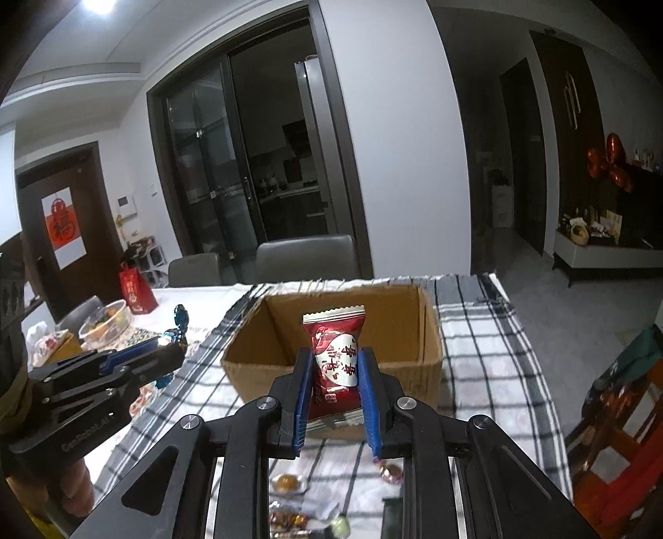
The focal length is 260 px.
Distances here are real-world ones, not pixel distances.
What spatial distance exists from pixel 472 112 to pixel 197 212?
3.567 m

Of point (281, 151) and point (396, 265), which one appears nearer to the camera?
point (396, 265)

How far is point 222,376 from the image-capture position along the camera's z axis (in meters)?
0.447

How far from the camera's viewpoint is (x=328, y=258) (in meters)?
0.770

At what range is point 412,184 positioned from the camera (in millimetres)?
1221

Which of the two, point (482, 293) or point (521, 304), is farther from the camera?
point (521, 304)

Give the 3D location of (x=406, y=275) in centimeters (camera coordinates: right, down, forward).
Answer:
(42.4, -5.9, 148.7)

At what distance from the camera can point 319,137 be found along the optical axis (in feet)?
4.717

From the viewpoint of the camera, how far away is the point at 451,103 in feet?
3.102

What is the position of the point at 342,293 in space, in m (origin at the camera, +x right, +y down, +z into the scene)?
(0.010, 0.011, 0.349)

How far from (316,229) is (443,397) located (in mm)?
3412

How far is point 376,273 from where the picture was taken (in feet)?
5.030

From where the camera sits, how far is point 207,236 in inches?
74.12

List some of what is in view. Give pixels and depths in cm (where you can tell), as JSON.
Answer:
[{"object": "blue candy", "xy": [180, 317], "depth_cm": 15.9}, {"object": "snack bowl", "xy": [106, 321]}, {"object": "red snack packet", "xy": [335, 361], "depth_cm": 11.5}]

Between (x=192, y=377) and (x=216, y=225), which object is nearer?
(x=192, y=377)

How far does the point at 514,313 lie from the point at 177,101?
2.394m

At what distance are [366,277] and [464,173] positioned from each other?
0.847 metres

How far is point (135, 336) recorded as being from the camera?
2.143 feet
